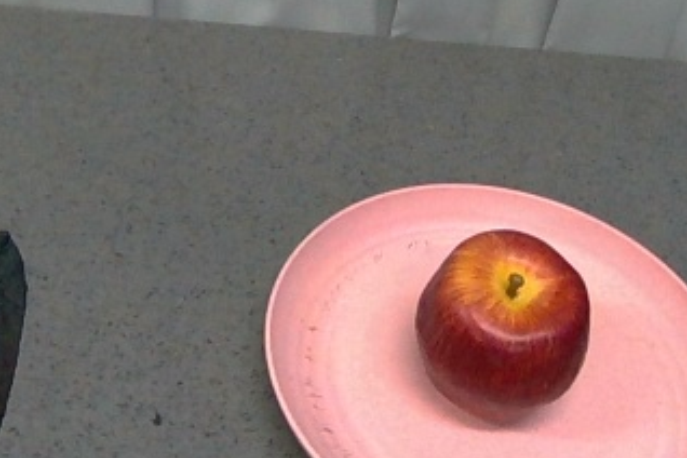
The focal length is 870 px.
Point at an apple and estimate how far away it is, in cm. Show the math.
Location: (504, 305)
Edges: (440, 263), (567, 390)
Span in pixels = √((567 - 440)² + (390 - 263)²) = 180 px
True span ≈ 7.7 cm
Depth = focal length × true span / span in pixels = 870 × 7.7 / 180 = 37.2 cm
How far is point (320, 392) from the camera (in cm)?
41.0
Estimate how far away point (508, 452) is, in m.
0.39
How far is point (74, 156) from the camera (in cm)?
57.1
